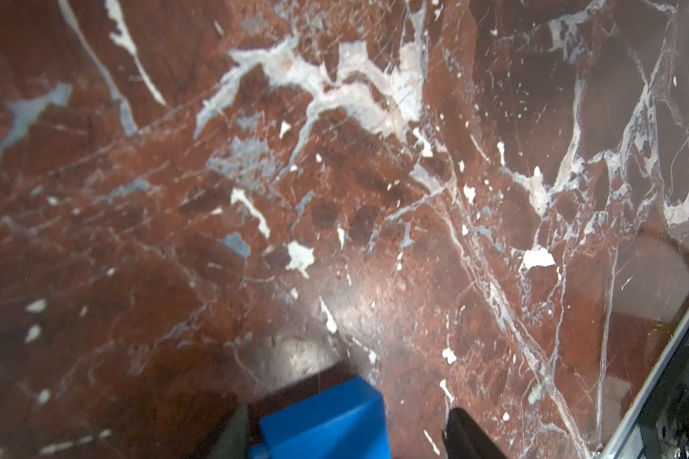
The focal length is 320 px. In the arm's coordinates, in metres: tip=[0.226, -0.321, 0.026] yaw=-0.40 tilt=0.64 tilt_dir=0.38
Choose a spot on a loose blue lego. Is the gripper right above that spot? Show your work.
Loose blue lego: pixel (326, 453)
Spot straight below the gripper: (338, 422)
Offset right in the image ≈ -0.004 m
Offset up in the image ≈ -0.008 m
Image right, in the arm's axes = (cos(yaw), sin(yaw)) = (cos(-0.40), sin(-0.40)) = (0.921, -0.389)
Image up, in the arm's axes = (-sin(yaw), cos(yaw)) = (0.389, 0.921)
Move = offset right * image right + offset up * image up = -0.004 * (0.921, -0.389) + (-0.008) * (0.389, 0.921) = (-0.007, -0.006) m
Goal = tip + move = (0.226, -0.321) + (-0.007, -0.006) = (0.219, -0.327) m
Length of the move = sqrt((-0.007)^2 + (-0.006)^2) = 0.009 m
Lined up (within 0.02 m)? 0.009 < 0.02, so yes
